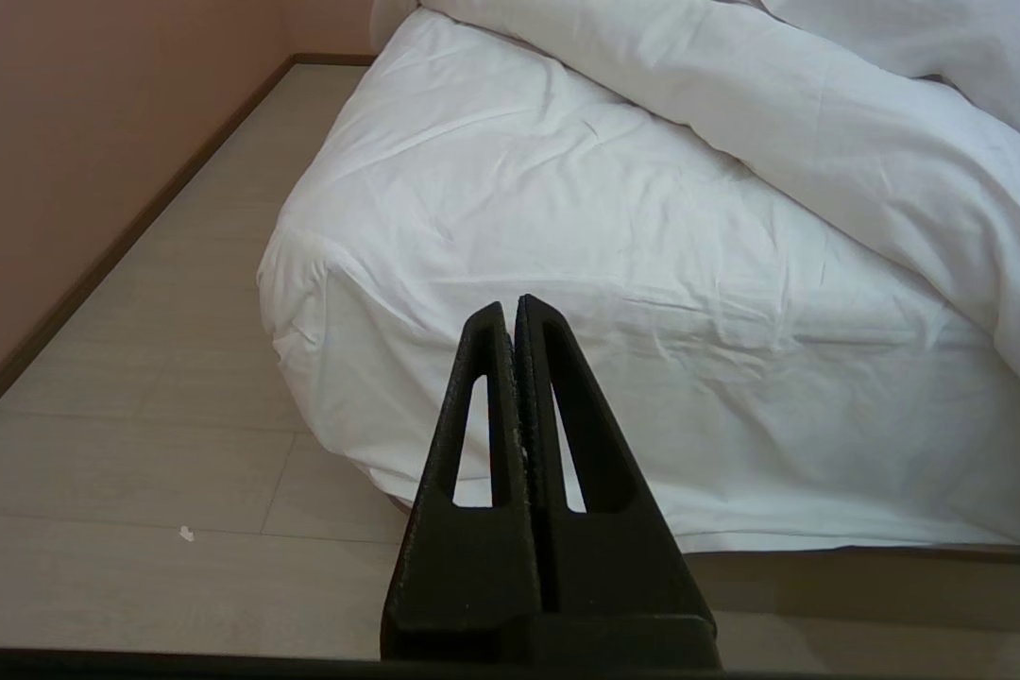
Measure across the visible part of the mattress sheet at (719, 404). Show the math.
Actual size ≈ 68.5 cm
Opposite edges: (298, 186), (988, 543)
Size in pixels = √((988 - 298)² + (543 - 186)²) = 777 px
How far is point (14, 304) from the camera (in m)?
1.120
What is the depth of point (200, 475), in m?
0.966
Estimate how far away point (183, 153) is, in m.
1.675
